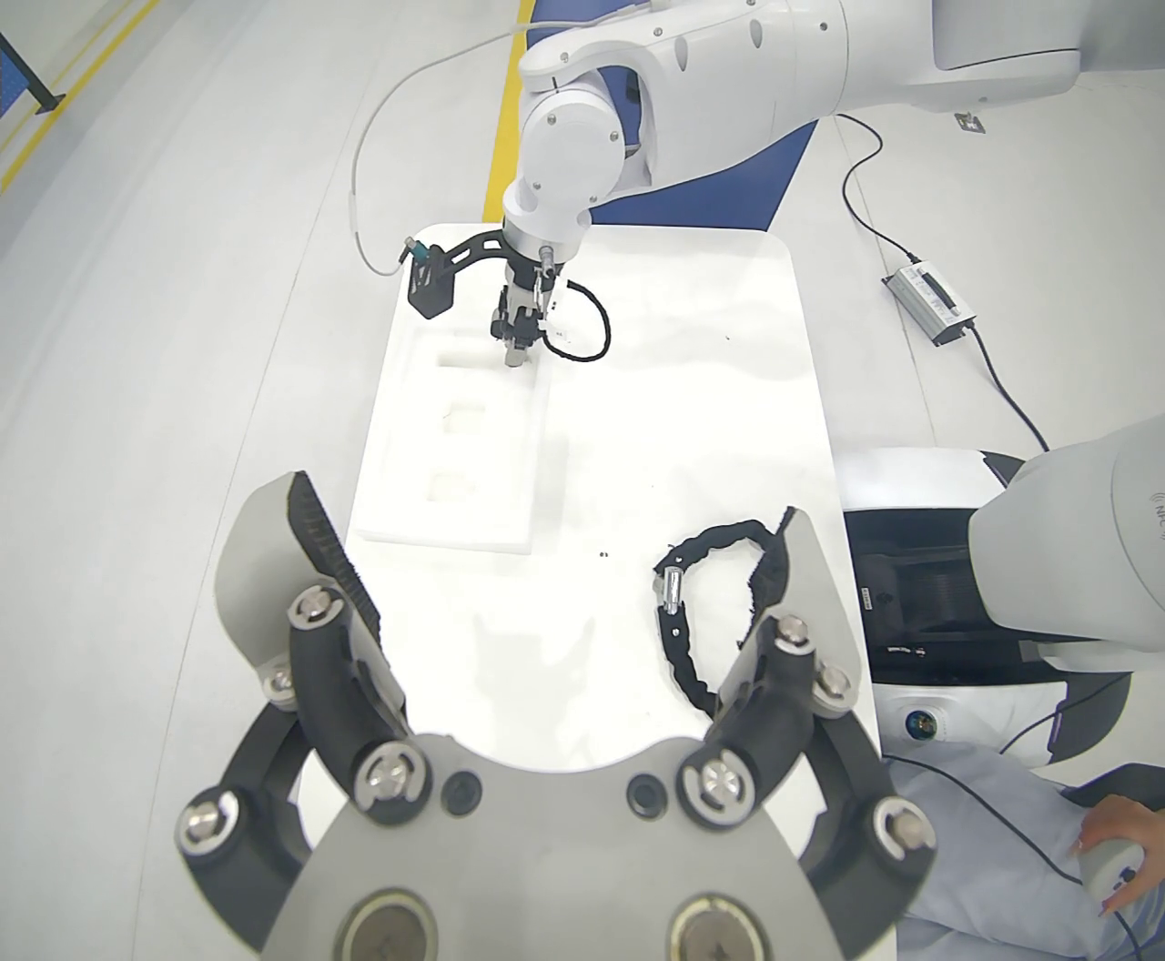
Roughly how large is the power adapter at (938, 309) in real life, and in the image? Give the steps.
Real size ≈ 28.5 cm
Edges: (904, 267), (961, 337)
Size in the image = sqrt((961 - 904)^2 + (337 - 267)^2) = 90 px
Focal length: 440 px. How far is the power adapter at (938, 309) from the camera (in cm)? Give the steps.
Depth = focal length * real size / size in the image = 440 * 28.5 / 90 = 139.3 cm
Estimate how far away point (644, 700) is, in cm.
45.0
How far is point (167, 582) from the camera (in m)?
1.070
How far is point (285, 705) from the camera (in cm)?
7.9
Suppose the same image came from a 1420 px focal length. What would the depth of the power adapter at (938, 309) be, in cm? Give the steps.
Depth = focal length * real size / size in the image = 1420 * 28.5 / 90 = 449.7 cm
